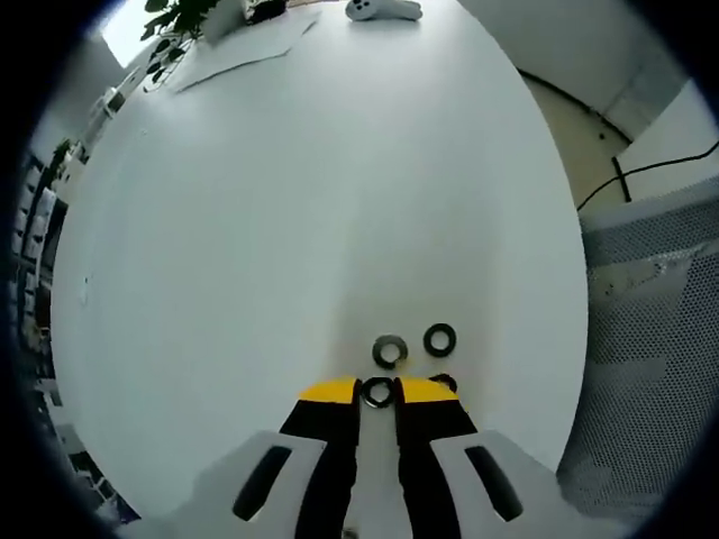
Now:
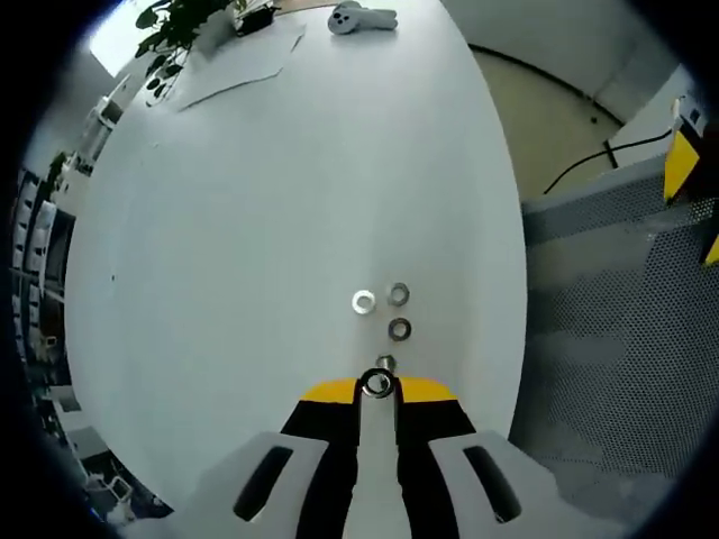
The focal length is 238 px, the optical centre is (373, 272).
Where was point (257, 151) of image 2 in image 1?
[252, 135]
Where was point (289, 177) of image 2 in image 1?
[289, 167]
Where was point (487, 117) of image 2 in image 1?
[530, 116]
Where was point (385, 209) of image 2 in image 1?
[424, 215]
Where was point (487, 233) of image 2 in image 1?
[548, 254]
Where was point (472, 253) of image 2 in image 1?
[533, 280]
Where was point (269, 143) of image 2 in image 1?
[267, 126]
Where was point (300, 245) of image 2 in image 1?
[299, 261]
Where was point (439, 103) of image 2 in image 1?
[478, 95]
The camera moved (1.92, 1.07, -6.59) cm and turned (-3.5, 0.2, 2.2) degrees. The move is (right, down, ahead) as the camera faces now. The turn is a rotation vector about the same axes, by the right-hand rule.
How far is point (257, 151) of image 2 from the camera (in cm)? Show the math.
Match in image 1: (252, 135)
Lens distortion: too large to triangulate
Depth ≈ 22.8 cm
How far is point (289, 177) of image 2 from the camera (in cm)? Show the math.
Match in image 1: (289, 167)
Lens distortion: too large to triangulate
Depth ≈ 21.9 cm
